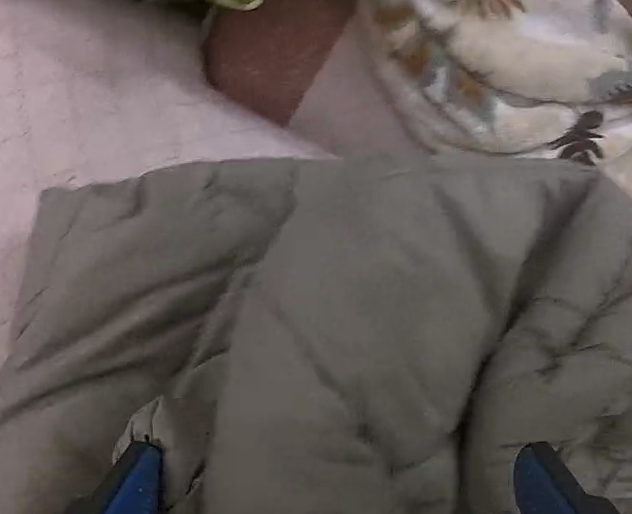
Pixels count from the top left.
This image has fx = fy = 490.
How far is pixel x=541, y=96 from me, looking through this camera (centimetres)?
36.8 cm
How far is pixel x=76, y=105 from me, looking through this camera (centimetres)?
27.9 cm
How far is pixel x=274, y=28 from me, looking through this camera (centimetres)?
36.0 cm
How far is pixel x=5, y=439 from me, looking through this camera (centimetres)?
12.9 cm
How far is pixel x=144, y=133 from me, looking through this camera (centimetres)?
30.5 cm
How far is pixel x=69, y=459 from me, looking through this camera (centimetres)?
13.2 cm
